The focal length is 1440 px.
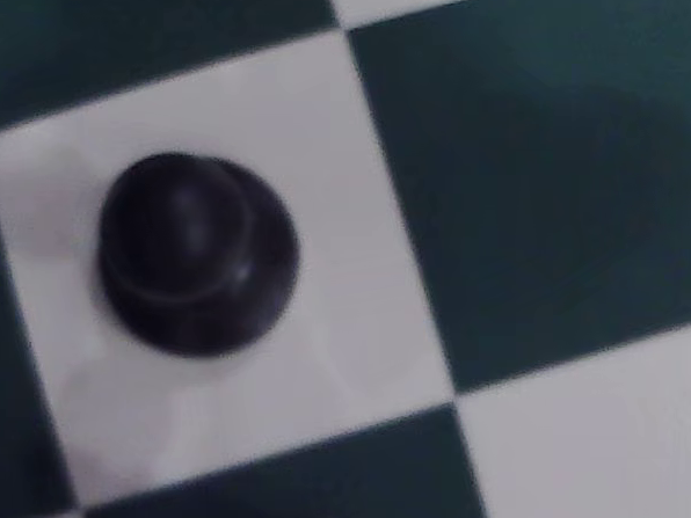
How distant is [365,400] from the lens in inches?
5.20

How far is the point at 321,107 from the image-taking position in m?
0.14

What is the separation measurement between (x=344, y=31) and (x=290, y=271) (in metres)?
0.02

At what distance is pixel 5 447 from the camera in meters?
0.13

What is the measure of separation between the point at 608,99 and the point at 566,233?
0.046ft

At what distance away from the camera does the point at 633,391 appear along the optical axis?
5.24 inches

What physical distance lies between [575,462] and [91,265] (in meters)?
0.05

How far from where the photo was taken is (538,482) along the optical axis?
0.433 feet

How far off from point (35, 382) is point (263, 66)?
37 millimetres

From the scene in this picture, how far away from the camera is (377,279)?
0.13 meters

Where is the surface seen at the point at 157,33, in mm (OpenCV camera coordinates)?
(-18, -22, 135)

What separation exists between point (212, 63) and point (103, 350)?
0.03 metres

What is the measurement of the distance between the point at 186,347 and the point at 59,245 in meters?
0.02

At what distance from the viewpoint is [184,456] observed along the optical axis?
131 millimetres

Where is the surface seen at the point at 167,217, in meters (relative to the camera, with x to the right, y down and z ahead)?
(-0.013, -0.003, 0.104)

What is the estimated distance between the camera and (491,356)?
0.13m

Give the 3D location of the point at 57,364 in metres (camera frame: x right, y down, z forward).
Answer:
(-0.027, 0.010, 0.132)

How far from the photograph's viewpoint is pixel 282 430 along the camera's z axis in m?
0.13
